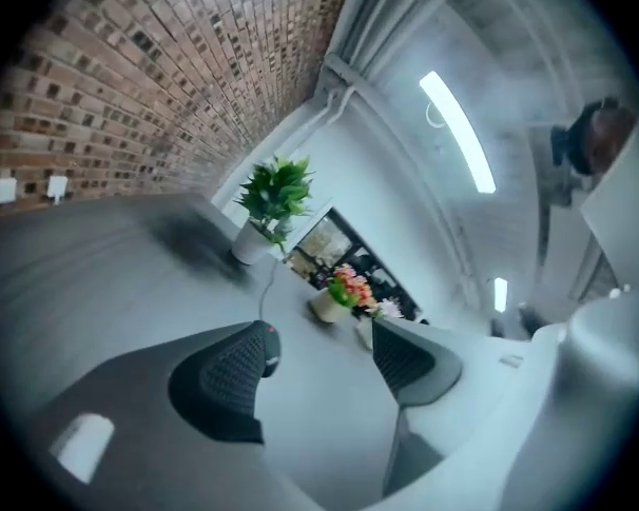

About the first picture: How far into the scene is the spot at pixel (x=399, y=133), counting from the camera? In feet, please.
5.0 feet
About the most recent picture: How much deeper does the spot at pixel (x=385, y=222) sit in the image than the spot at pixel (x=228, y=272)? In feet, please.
7.5 feet
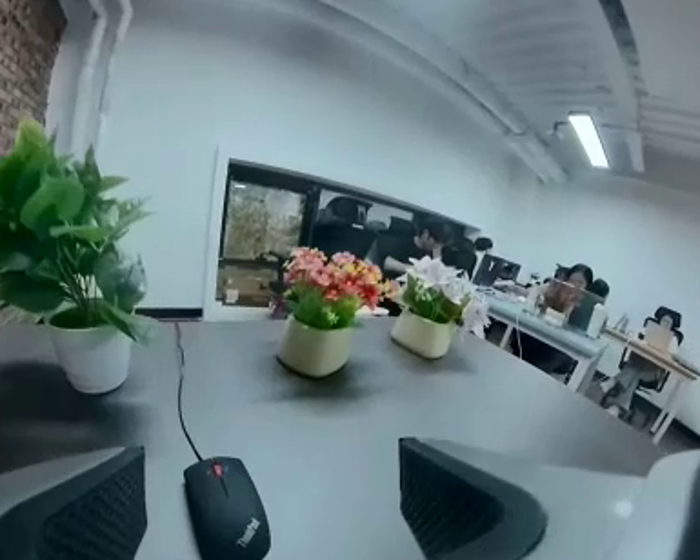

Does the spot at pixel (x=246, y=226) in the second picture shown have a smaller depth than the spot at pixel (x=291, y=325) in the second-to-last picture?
No
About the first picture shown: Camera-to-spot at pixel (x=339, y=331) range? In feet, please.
1.9 feet
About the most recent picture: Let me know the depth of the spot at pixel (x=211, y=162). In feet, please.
6.1 feet
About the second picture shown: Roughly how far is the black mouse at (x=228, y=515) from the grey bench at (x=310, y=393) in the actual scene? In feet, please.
0.8 feet
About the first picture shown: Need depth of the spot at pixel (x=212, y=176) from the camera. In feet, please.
5.1 feet
